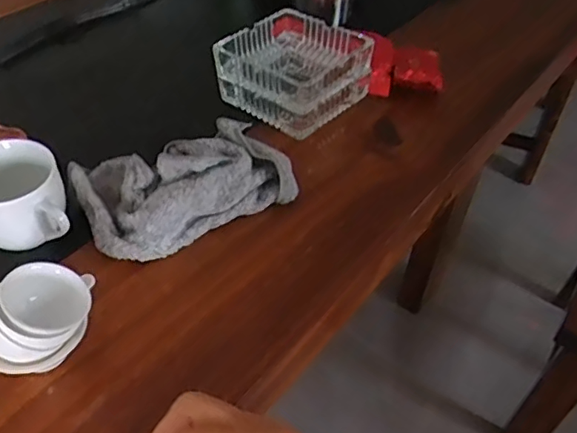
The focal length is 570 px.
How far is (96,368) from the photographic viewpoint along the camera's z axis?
39.7 centimetres

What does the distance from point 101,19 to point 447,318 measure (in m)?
0.93

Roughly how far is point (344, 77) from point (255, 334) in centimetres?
28.3

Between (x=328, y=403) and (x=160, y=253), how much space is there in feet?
2.41

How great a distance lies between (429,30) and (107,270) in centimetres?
58.9

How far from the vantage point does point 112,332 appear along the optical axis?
0.42 m

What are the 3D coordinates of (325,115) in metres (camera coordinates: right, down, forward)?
(0.038, -0.103, 0.585)

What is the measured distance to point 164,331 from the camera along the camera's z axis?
41.6 centimetres

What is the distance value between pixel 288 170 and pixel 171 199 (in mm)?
108

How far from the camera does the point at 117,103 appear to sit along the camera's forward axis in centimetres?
82.6

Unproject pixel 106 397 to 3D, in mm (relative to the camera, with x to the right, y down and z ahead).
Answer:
(-120, 119, 378)

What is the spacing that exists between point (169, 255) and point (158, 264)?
0.01 meters

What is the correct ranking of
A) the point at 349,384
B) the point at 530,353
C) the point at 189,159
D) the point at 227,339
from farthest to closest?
1. the point at 530,353
2. the point at 349,384
3. the point at 189,159
4. the point at 227,339

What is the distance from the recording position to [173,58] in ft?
2.49

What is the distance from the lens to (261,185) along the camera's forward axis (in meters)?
0.50

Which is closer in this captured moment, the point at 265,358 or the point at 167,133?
the point at 265,358

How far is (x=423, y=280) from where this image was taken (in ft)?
4.30

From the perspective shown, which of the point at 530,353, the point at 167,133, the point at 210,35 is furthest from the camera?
the point at 530,353

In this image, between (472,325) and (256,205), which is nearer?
(256,205)

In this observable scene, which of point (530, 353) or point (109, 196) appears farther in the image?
point (530, 353)

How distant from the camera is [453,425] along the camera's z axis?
1.10 meters

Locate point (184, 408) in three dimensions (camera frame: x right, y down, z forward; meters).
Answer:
(-0.048, 0.089, 0.265)

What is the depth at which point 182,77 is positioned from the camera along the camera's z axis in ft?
2.50
